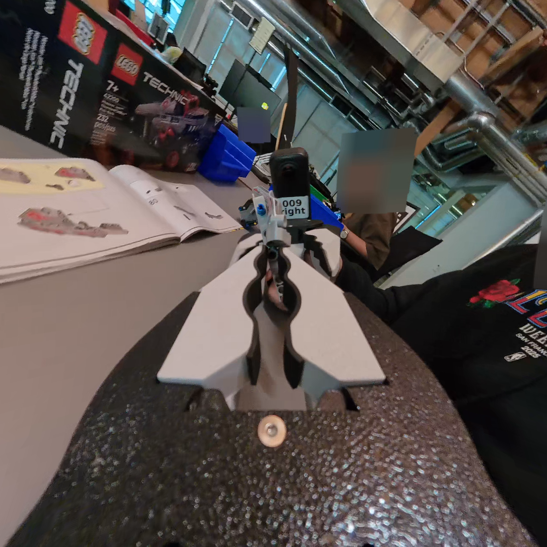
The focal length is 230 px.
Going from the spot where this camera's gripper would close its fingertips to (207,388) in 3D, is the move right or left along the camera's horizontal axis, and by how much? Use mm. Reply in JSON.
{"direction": "left", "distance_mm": 18}

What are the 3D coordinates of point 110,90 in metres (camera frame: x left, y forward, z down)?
(0.175, 0.247, -0.197)

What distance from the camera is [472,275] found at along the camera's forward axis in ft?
1.074

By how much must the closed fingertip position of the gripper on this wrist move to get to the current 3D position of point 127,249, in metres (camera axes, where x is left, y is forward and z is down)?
(0.133, 0.056, -0.008)

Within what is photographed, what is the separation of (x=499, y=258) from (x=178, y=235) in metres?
0.439

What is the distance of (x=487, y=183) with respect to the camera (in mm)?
3472

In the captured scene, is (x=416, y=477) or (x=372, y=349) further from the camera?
(x=372, y=349)

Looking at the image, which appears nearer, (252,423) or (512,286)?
(252,423)

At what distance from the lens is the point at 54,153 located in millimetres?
253

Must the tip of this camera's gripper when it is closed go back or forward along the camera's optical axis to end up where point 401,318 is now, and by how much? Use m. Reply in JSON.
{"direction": "forward", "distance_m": 0.198}

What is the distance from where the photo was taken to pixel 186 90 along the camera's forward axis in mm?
329

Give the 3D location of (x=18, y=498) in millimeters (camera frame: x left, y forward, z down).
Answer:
(97, 87, 86)

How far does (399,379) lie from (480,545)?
3.1cm

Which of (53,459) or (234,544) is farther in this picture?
(53,459)

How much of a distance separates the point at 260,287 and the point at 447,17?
15.480 ft

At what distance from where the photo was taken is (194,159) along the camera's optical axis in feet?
1.539

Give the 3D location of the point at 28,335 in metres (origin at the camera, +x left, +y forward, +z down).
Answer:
(0.133, 0.125, 0.034)

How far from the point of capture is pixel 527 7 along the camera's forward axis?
2027 mm

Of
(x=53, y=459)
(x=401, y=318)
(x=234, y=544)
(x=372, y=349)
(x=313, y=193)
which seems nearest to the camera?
(x=234, y=544)

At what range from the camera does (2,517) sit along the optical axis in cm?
8.3

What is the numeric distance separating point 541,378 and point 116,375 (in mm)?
307

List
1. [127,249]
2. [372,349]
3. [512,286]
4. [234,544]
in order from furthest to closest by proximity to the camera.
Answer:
[512,286], [127,249], [372,349], [234,544]

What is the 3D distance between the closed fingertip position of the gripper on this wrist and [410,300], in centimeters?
31.8

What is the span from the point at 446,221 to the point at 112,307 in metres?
5.368

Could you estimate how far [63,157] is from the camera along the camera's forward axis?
0.851ft

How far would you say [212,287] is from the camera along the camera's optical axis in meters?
0.099

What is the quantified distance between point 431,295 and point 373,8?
12.779ft
